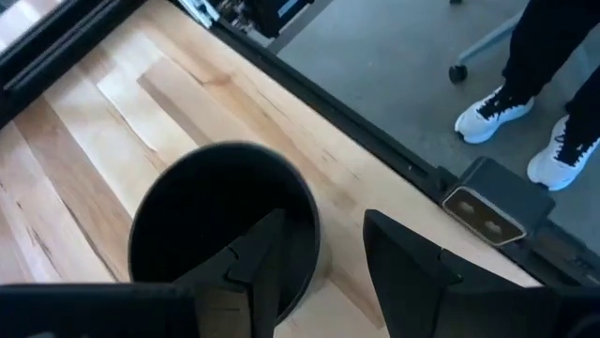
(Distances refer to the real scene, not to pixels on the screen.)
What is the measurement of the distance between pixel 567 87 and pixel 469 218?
1308 millimetres

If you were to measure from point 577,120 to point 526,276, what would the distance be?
0.988 metres

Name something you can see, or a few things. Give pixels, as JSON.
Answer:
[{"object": "black cup", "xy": [187, 216]}]

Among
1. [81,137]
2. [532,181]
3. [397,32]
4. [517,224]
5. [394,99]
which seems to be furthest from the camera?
[397,32]

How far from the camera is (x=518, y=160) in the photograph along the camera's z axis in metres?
1.063

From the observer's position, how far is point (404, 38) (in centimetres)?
133.1

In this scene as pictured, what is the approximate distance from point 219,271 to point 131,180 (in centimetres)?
26.6

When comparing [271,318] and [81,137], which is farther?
[81,137]

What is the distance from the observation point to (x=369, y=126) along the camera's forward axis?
0.833ft

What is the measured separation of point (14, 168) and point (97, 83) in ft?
0.410

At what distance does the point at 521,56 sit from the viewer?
2.995ft

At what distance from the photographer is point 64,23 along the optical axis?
365 millimetres

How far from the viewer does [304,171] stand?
253 mm

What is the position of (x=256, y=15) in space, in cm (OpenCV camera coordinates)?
(-7.6, -25.9, 50.2)

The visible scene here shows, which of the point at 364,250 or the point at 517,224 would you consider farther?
the point at 364,250

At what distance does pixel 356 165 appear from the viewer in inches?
9.65

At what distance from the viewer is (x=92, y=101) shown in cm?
33.2

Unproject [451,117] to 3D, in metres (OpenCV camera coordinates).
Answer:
(0.576, -0.207, 1.166)
